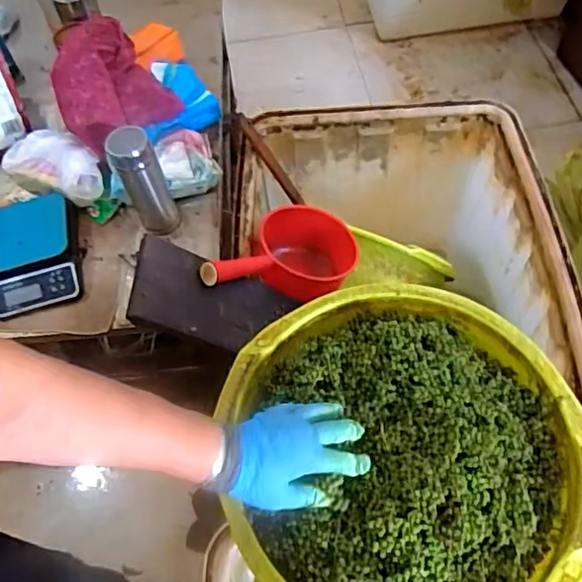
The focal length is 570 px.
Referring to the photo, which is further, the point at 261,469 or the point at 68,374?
the point at 261,469

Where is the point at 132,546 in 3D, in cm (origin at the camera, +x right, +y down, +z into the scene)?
(-33.6, 54.1, 121.9)

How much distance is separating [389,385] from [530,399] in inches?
6.70

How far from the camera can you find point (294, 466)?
0.555 metres

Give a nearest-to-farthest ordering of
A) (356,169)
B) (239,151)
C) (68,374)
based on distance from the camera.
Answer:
(68,374) → (239,151) → (356,169)

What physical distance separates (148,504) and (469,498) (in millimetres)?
904

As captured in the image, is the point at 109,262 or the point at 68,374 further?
the point at 109,262

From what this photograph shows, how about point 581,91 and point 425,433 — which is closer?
point 425,433

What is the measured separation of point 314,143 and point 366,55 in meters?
0.855

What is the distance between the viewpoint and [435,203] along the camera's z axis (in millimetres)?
1311

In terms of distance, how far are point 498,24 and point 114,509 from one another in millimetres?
1857

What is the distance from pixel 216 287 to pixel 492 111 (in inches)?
26.85

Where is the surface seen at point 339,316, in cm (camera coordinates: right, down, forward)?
(6.3, 3.3, 75.0)

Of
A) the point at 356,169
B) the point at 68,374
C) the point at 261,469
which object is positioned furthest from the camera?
the point at 356,169

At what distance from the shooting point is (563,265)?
0.941 m

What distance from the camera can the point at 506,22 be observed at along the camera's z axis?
186.8 cm

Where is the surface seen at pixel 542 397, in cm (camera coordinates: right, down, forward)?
(29.5, 12.4, 66.8)

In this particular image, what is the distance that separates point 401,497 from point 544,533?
160 mm

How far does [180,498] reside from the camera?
1.291 metres

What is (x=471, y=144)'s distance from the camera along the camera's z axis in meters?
1.211

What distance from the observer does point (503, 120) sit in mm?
1128

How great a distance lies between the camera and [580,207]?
125.2 centimetres

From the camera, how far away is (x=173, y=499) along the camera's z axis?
1.291 m
